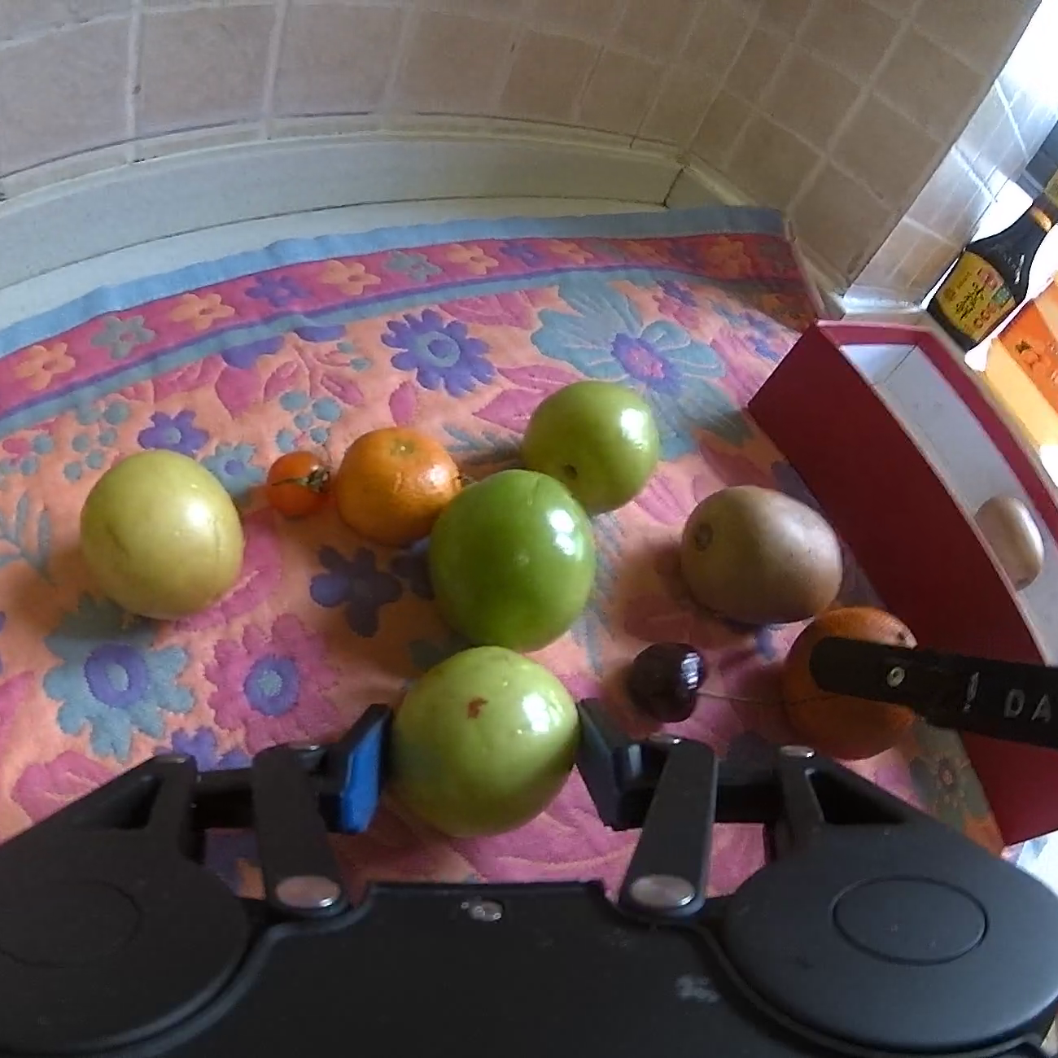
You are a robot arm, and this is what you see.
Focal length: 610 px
Query: To keep a tool well away from the green apple, on which side of the yellowish round fruit @ (161, 534) should it wait, right or left in the image?
Result: left
Query: Between the yellowish round fruit @ (161, 534) and the image centre, which has the smaller pixel x-coordinate, the object or the centre?
Result: the object
Query: If the wrist camera were rolled a half turn about its viewing axis before the shot, which side of the tiny orange fruit @ (297, 483) would the green apple appear on, left or right?
Result: left
Query: Using a depth slice that isolates whichever of the green apple and the dark cherry @ (667, 680) is nearer, would the slice contain the dark cherry @ (667, 680)?
Result: no
Query: In a left-right mirrored copy of the photo, which side of the tiny orange fruit @ (297, 483) is the dark cherry @ (667, 680) on, left or right?
Result: left
Query: In an upside-down mirrored copy of this picture, flipped only top to bottom, which half holds the part of the flowered cloth @ (76, 692): left or right?
Result: left
